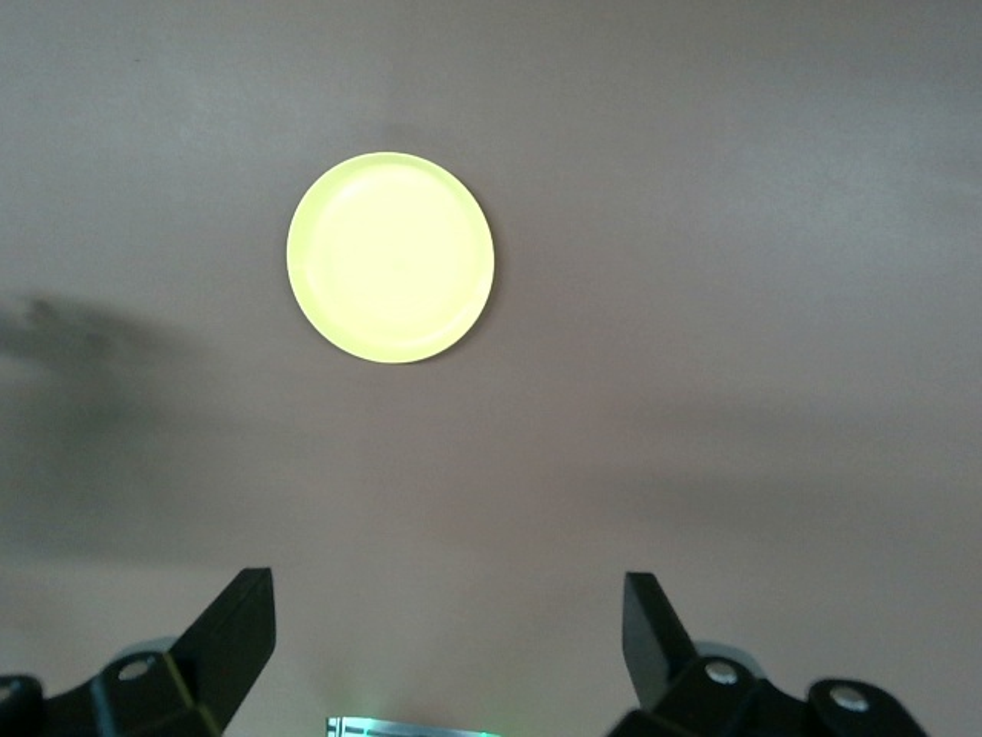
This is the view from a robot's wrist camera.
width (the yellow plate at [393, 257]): 0.187 m
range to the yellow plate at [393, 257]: 0.538 m
